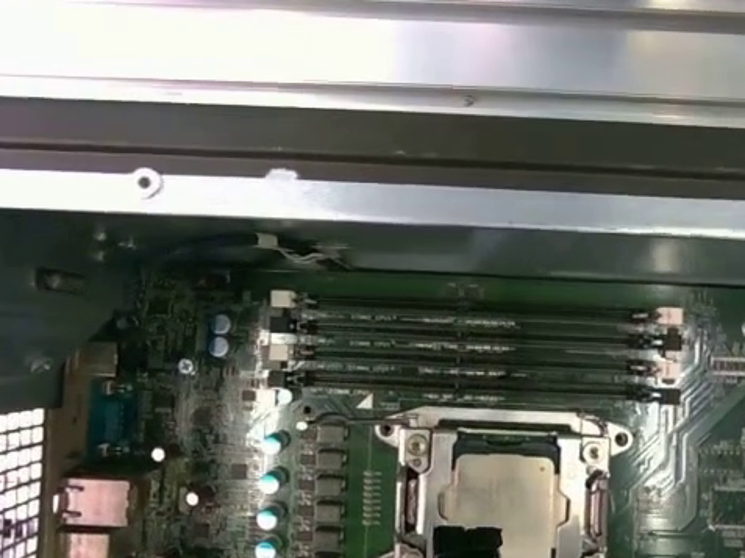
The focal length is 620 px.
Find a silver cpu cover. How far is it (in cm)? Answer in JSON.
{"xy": [527, 472], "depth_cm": 24.0}
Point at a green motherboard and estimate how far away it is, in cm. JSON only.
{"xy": [652, 436], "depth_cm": 24.8}
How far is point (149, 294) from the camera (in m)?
0.251
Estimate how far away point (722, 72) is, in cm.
28.1
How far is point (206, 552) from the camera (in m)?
0.247
